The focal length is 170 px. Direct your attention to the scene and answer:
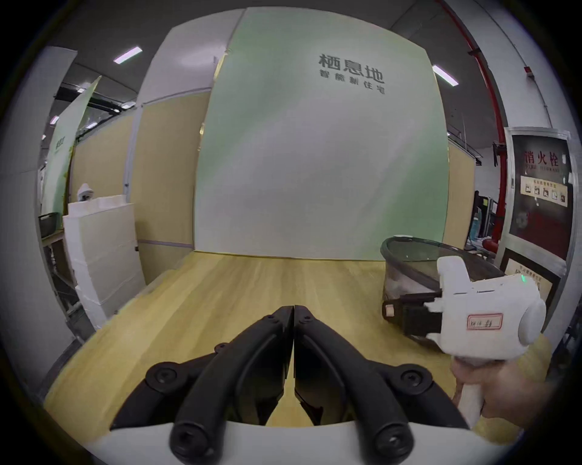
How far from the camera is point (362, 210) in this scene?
0.604 m

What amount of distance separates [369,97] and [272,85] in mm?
396

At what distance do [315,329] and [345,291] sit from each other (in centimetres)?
39.2

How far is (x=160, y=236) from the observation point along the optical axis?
59.3 cm

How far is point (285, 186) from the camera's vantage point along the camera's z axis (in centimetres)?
56.9

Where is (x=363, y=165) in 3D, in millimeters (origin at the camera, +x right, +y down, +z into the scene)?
(268, -250, 571)

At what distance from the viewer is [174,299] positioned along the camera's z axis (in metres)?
0.316

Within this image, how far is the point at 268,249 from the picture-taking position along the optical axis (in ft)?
2.001

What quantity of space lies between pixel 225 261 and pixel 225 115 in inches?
20.74

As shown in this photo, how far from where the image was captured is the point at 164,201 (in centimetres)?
56.4

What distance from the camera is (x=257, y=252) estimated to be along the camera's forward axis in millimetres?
609

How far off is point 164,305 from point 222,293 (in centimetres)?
14.3

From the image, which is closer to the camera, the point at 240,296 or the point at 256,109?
the point at 240,296

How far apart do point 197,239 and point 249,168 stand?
1.049 feet

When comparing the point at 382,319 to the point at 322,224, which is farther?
the point at 322,224

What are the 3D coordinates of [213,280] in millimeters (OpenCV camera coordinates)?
(-211, 128, 426)

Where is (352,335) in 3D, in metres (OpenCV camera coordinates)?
(0.118, 0.195, 0.277)

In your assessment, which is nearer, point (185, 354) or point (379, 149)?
point (185, 354)

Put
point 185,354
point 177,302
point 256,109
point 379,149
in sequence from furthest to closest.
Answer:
point 379,149 > point 256,109 > point 177,302 > point 185,354

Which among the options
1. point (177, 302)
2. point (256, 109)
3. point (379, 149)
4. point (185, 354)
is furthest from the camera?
point (379, 149)

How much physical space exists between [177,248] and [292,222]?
484 millimetres

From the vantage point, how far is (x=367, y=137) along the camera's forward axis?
0.550 meters

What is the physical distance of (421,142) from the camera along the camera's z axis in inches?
22.00
